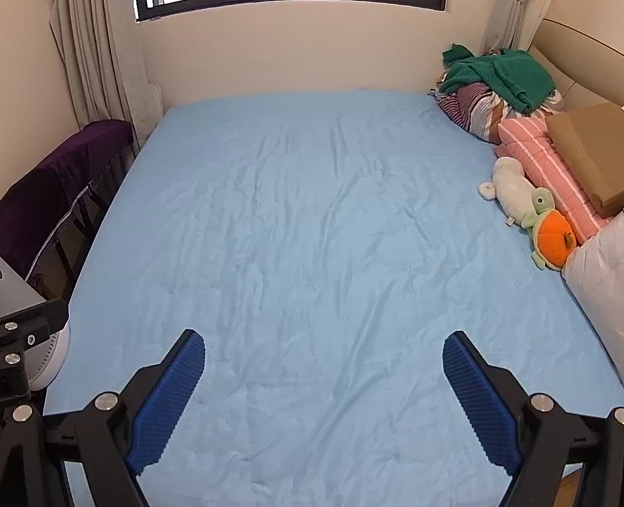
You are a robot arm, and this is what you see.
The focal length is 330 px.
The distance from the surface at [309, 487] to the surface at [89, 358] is 54.4 cm.
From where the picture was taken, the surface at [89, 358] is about 60.1 cm away.
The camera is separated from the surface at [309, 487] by 46.5 cm.
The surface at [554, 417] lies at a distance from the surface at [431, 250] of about 79.3 cm.
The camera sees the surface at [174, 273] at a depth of 76.9 cm.
